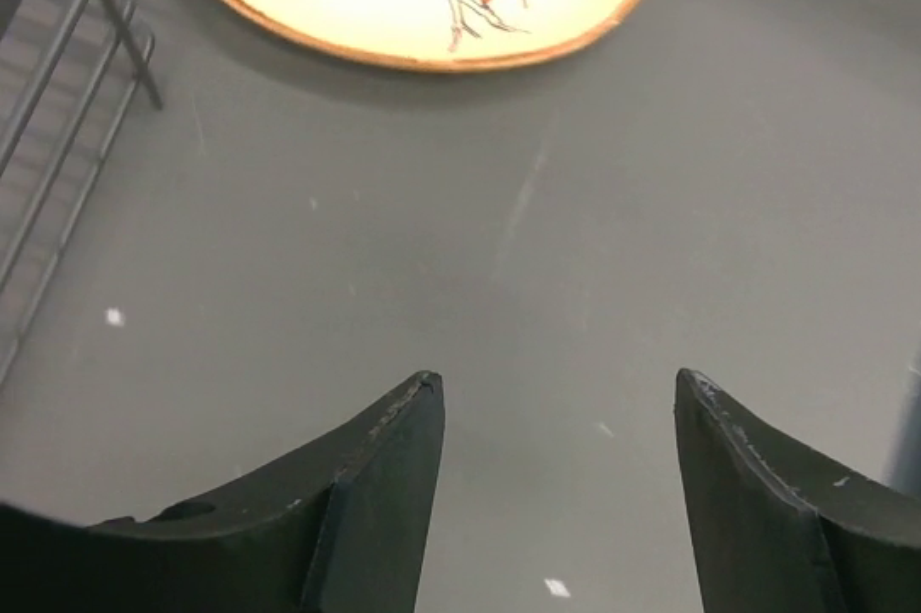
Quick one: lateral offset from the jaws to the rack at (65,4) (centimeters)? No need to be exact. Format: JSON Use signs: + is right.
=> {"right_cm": -17}
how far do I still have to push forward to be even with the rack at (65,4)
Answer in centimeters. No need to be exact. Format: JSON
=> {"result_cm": 14}
